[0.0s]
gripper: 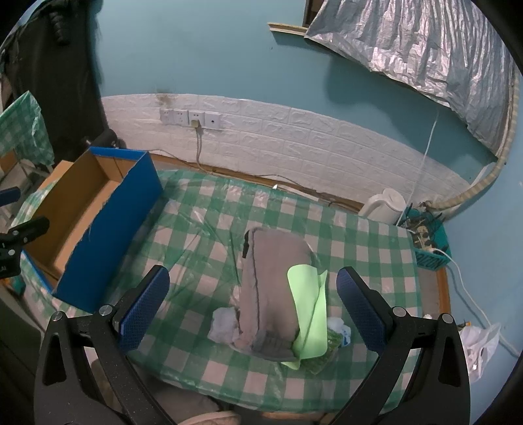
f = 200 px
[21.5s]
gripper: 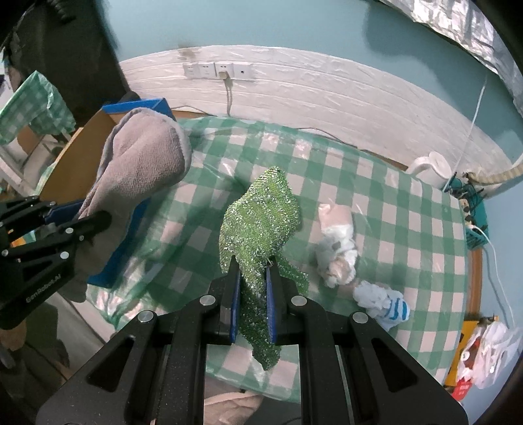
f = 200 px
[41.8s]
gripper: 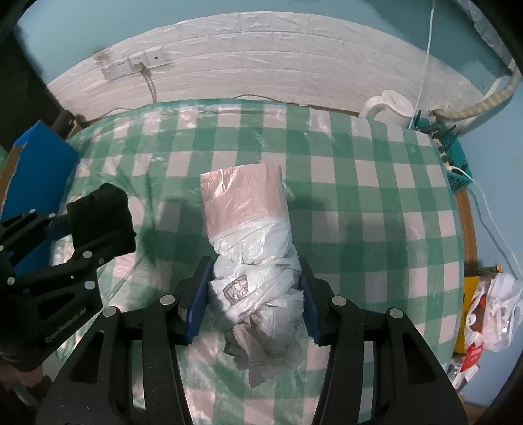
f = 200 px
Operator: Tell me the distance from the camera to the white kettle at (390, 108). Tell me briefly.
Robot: 0.428 metres from the camera.
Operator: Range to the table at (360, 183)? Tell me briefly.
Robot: Close to 0.223 metres.
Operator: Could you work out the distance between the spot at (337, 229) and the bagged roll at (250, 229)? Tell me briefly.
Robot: Estimated: 0.147 metres.
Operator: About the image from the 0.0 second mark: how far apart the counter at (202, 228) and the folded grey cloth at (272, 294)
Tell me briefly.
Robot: Around 0.195 metres, point to point.
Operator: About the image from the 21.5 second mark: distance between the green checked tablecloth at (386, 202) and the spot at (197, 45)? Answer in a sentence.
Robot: The distance is about 0.874 metres.
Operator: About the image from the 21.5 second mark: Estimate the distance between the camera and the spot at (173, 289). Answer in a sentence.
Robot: The depth is 0.255 metres.
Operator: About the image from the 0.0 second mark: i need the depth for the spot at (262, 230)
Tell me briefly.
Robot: Somewhere near 0.328 metres.
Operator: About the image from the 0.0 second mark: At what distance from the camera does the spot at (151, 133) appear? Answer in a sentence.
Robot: The camera is 0.968 metres from the spot at (151, 133).
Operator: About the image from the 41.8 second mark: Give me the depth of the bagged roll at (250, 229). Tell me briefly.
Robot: Estimated at 0.097 metres.
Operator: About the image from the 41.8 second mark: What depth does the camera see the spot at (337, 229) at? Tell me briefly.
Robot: 0.210 metres or so.
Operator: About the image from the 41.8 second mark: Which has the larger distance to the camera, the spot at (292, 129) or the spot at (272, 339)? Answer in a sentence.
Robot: The spot at (292, 129) lies farther out.
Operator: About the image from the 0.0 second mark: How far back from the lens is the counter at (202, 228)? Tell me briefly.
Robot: 0.389 metres.
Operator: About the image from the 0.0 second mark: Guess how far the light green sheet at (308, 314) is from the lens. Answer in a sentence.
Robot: It's 0.249 metres away.
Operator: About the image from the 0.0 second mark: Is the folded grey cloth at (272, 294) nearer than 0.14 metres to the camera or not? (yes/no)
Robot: No
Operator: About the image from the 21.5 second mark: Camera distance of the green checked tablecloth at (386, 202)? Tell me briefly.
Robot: Approximately 0.302 metres.
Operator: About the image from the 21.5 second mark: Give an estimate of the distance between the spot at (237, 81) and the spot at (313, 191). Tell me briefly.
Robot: 0.683 metres or so.
